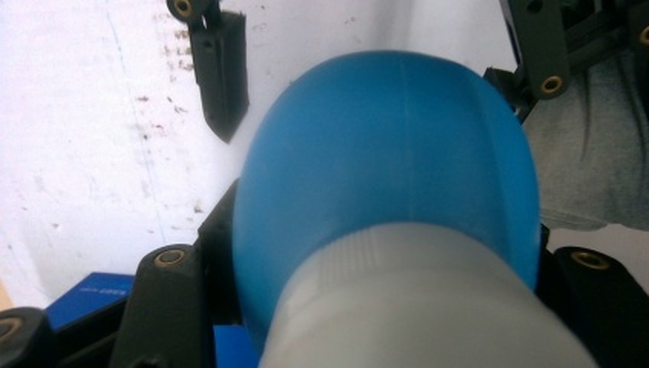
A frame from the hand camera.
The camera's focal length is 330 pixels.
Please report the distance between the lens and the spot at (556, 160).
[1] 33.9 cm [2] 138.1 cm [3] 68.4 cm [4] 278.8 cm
[1]
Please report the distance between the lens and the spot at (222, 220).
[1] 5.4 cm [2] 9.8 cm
[2]
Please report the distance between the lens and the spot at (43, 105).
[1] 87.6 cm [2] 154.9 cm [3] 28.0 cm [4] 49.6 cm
[3]
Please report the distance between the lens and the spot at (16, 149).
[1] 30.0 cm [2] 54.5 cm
[1]
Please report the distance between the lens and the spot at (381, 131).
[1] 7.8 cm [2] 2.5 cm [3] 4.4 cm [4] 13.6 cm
[1]
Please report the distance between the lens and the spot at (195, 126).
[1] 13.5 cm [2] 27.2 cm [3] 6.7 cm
[2]
